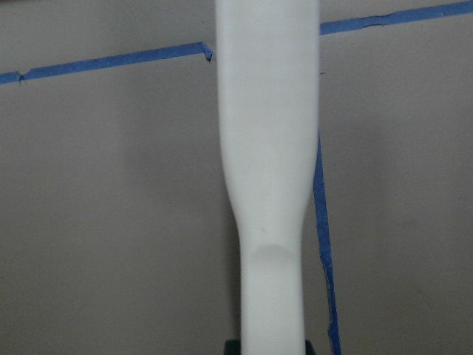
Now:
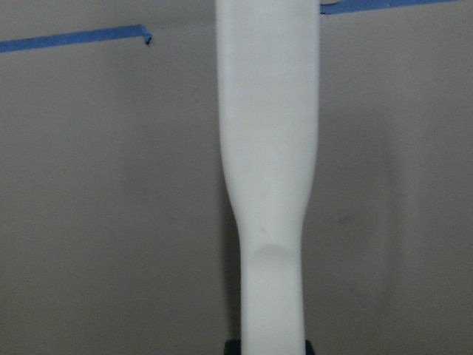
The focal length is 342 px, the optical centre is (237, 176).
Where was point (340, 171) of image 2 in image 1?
[402, 175]
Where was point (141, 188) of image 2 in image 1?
[207, 197]
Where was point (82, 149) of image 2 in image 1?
[149, 163]
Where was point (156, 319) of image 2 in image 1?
[225, 324]
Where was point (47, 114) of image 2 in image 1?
[115, 130]
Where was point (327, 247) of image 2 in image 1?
[391, 250]
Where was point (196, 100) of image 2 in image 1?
hidden
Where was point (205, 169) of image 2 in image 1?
hidden
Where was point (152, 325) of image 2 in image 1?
[221, 329]
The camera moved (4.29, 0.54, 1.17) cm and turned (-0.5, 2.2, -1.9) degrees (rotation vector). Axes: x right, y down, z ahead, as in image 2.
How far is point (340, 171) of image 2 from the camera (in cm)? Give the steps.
In image 1: (402, 175)
Lens distortion: small
With the camera's turn undone = (402, 175) rotated by (0.5, -2.2, 1.9) degrees = (386, 177)
Disparity in x = 386 - 340 = 46 px
Pixels from centre = 386 - 237 = 149 px
Depth = (focal length × move right - pixels from centre × move ahead) / disparity = (342 × 4.29 - 149 × 1.17) / 46 = (1467.18 - 174.33) / 46 = 1292.85 / 46 = 28.1 cm
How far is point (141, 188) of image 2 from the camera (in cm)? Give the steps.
In image 1: (207, 197)
Lens distortion: small
With the camera's turn undone = (207, 197) rotated by (0.5, -2.2, 1.9) degrees = (193, 193)
Disparity in x = 193 - 141 = 52 px
Pixels from centre = 193 - 237 = -44 px
Depth = (focal length × move right - pixels from centre × move ahead) / disparity = (342 × 4.29 - (-44) × 1.17) / 52 = (1467.18 - (-51.48)) / 52 = 1518.66 / 52 = 29.2 cm
